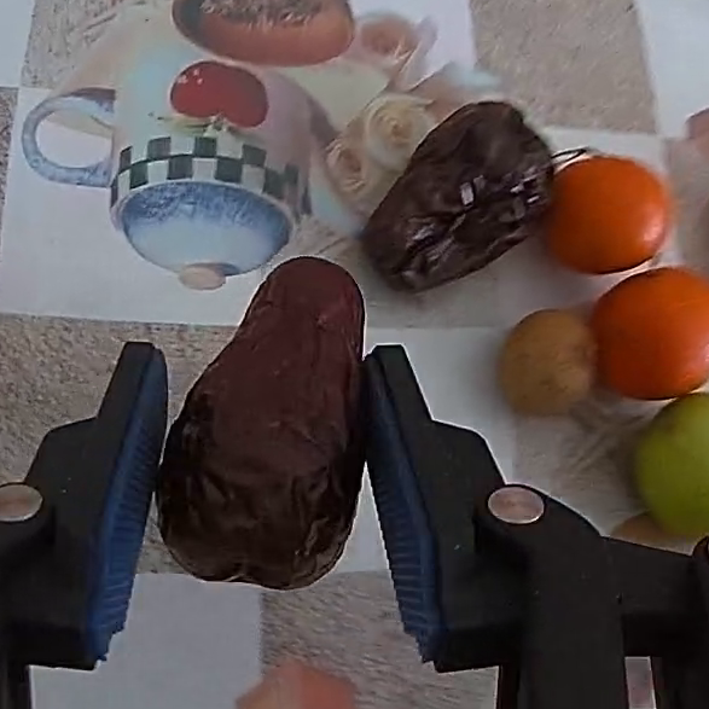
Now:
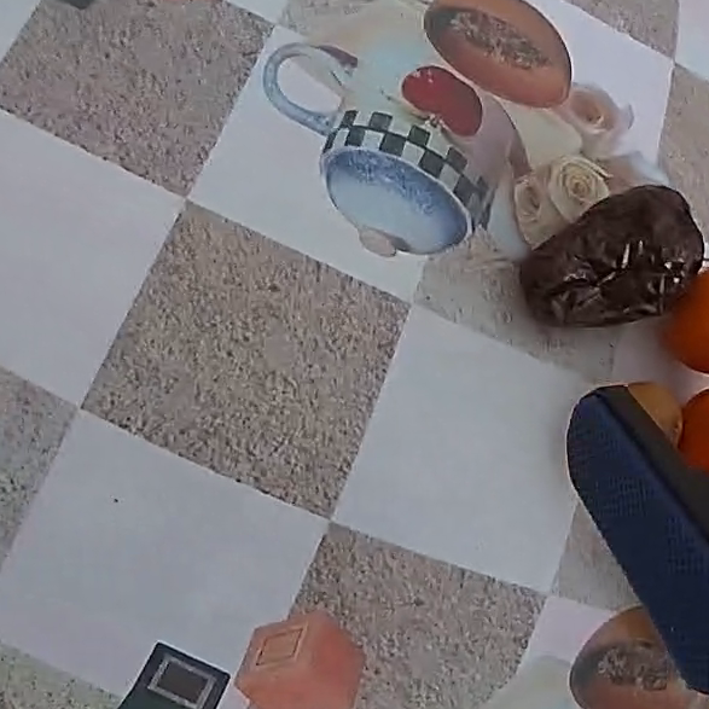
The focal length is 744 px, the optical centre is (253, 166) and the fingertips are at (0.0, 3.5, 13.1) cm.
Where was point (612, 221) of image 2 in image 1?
[441, 165]
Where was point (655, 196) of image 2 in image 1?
[478, 119]
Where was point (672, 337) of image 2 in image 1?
[554, 251]
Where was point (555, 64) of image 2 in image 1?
[330, 6]
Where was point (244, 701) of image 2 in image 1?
out of view
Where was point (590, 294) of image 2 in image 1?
[442, 248]
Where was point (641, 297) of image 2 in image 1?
[501, 229]
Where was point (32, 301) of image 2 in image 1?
out of view
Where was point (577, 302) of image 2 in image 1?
[432, 262]
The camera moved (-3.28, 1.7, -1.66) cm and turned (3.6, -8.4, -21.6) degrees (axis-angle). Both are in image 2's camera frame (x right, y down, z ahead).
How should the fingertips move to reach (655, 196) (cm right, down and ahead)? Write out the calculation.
In image 1: (478, 119)
Lens distortion: large, but it has little effect on this depth
Without the rotation = (478, 119) rotated by (-3.6, 8.4, 21.6) degrees = (594, 276)
Shift in y = 276 - 196 = 80 px
Pixels from centre = 276 - 166 = 110 px
Depth = (focal length * move down - pixels from centre * move ahead) / shift = (744 * 1.7 - 110 * (-1.66)) / 80 = (1264.8 - (-182.6)) / 80 = 1447.4 / 80 = 18.1 cm
Right of the camera: about 11.0 cm
Down from the camera: about 0.8 cm
Offset = (right, down, depth) - fingertips = (11.0, 0.8, 18.1) - (0.0, 3.5, 13.1) = (11.0, -2.7, 5.0) cm
Between the fingers? no
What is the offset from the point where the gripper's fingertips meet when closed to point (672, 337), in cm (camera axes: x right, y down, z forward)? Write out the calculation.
In image 1: (554, 251)
Lens distortion: too large to triangulate
Estimated depth: about 19.2 cm
Right of the camera: about 12.5 cm
Down from the camera: about 5.1 cm
Offset = (right, down, depth) - fingertips = (12.5, 5.1, 19.2) - (0.0, 3.5, 13.1) = (12.5, 1.6, 6.1) cm
Between the fingers? no
